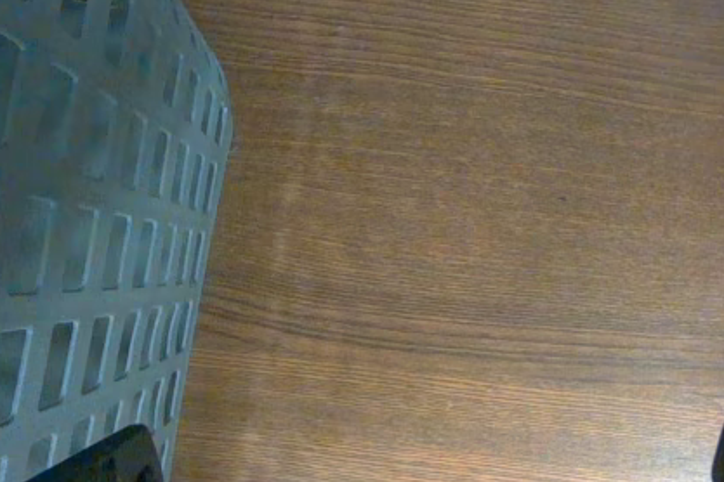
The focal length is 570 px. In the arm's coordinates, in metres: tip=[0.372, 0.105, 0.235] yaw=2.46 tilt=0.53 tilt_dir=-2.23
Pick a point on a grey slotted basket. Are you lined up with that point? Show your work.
Grey slotted basket: pixel (59, 117)
Where the gripper would land: (445, 340)
Gap right in the image ≈ -0.122 m
Gap up in the image ≈ 0.081 m
Image right, in the arm's axes = (cos(yaw), sin(yaw)) = (cos(2.46), sin(2.46)) = (-0.777, 0.630)
Image up, in the arm's axes = (-sin(yaw), cos(yaw)) = (-0.630, -0.777)
Move = gap right * image right + gap up * image up = -0.122 * (-0.777, 0.630) + 0.081 * (-0.630, -0.777) = (0.044, -0.140) m
Goal = tip + move = (0.372, 0.105) + (0.044, -0.140) = (0.416, -0.035) m
Length of the move = sqrt(0.044^2 + (-0.140)^2) = 0.147 m
Lined up (within 0.02 m)? 0.147 >= 0.02, so no
